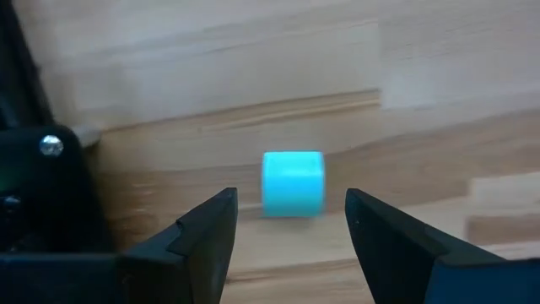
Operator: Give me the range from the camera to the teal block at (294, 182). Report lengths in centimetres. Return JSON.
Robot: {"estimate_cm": 13.0}
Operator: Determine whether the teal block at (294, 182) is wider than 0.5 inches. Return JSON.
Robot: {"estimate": true}
